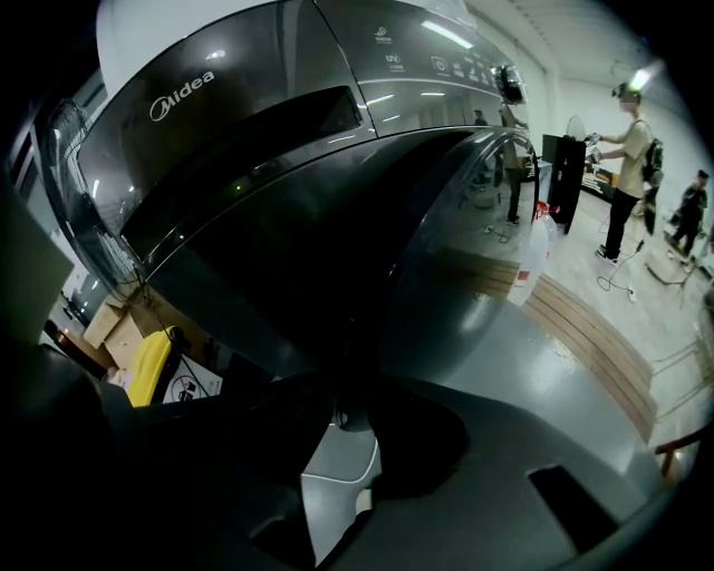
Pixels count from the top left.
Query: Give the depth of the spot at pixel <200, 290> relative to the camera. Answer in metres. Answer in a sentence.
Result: The distance from the camera to the spot at pixel <200, 290> is 0.098m.
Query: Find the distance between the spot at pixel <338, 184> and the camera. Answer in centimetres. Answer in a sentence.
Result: From where the picture was taken, the spot at pixel <338, 184> is about 9.6cm away.
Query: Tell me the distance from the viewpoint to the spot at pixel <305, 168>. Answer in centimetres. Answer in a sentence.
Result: The range from the camera to the spot at pixel <305, 168> is 8.3cm.
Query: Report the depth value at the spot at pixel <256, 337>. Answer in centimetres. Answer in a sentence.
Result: In camera coordinates, the spot at pixel <256, 337> has a depth of 14.6cm.
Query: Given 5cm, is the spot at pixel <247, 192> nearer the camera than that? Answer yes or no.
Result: no
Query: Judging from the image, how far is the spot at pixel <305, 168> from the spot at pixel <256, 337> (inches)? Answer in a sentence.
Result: Measured in 3D, the distance from the spot at pixel <305, 168> to the spot at pixel <256, 337> is 5.8in.
